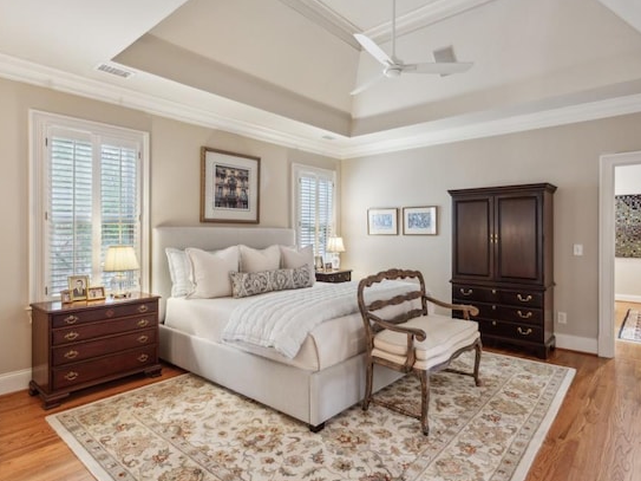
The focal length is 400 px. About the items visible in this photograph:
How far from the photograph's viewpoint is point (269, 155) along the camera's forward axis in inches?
221

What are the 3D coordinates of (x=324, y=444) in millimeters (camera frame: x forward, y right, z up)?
(2603, 22, -1341)

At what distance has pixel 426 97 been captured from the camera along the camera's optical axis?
5.02 meters

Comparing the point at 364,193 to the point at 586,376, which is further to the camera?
the point at 364,193

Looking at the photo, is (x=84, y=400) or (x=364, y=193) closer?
(x=84, y=400)

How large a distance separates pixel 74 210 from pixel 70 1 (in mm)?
1861

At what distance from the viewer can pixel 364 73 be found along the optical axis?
514 centimetres

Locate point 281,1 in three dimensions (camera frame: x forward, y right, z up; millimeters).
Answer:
(3843, -381, 2321)

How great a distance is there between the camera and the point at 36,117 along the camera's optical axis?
11.3 ft

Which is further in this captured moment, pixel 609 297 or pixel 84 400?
pixel 609 297

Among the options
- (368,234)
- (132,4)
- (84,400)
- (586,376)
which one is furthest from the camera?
(368,234)

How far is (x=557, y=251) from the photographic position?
4851 millimetres

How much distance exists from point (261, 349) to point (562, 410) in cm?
242

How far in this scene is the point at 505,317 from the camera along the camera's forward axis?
15.4ft

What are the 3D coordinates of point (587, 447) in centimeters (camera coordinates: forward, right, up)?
(264, 175, -136)

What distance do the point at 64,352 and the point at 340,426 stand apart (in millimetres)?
2290

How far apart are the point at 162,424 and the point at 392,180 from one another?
4.67 m

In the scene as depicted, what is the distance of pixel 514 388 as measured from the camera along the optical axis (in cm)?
359

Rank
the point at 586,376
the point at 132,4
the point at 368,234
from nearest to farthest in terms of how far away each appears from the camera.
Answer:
1. the point at 132,4
2. the point at 586,376
3. the point at 368,234

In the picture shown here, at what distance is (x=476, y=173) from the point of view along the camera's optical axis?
5.42 meters

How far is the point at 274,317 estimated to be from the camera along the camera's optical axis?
9.69ft

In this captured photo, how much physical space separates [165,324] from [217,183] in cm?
180

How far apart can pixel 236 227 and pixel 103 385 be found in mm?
2360
